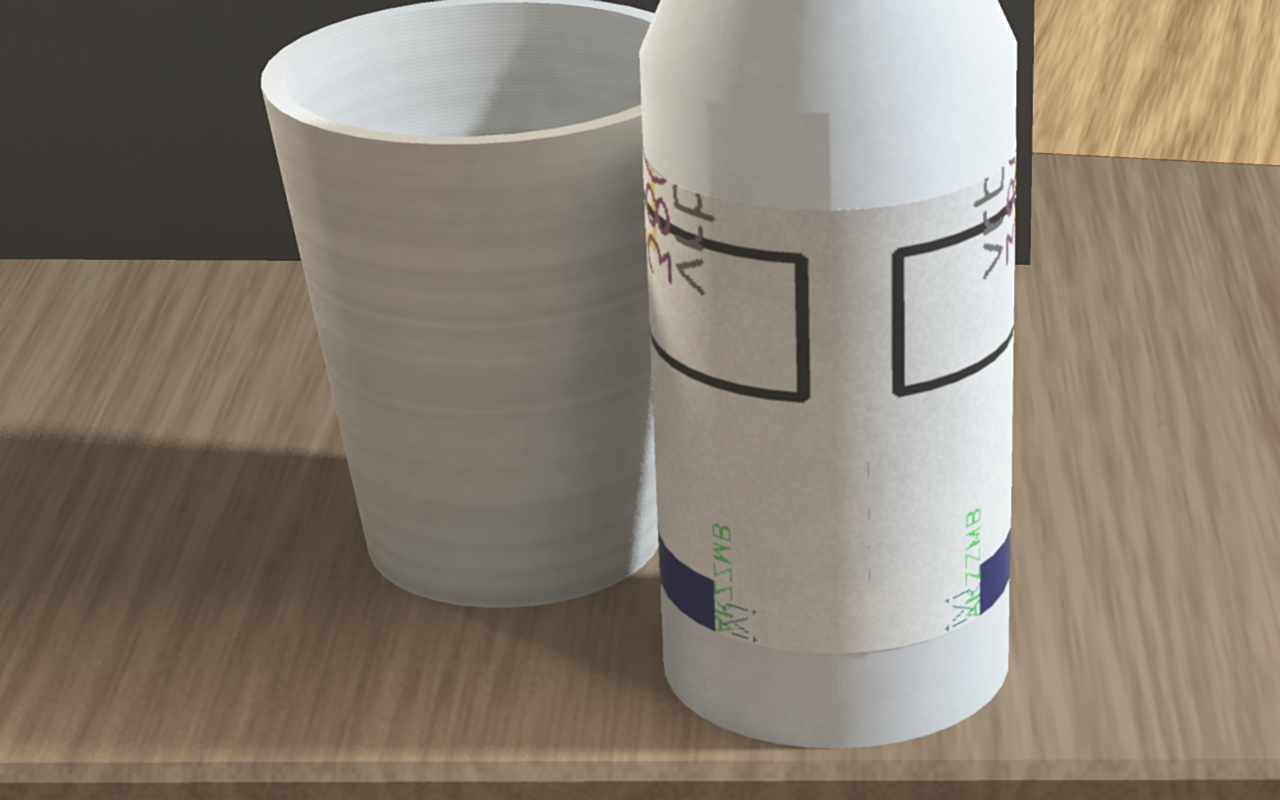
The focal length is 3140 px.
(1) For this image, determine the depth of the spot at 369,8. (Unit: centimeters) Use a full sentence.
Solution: From the viewpoint of this photo, the spot at 369,8 is 57.4 centimetres away.
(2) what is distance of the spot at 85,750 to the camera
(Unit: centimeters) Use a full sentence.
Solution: The z-distance from the camera to the spot at 85,750 is 43.7 centimetres.
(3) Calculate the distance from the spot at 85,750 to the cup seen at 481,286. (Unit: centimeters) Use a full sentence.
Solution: The spot at 85,750 and the cup seen at 481,286 are 8.5 centimetres apart.
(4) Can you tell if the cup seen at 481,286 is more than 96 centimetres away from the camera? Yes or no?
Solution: no
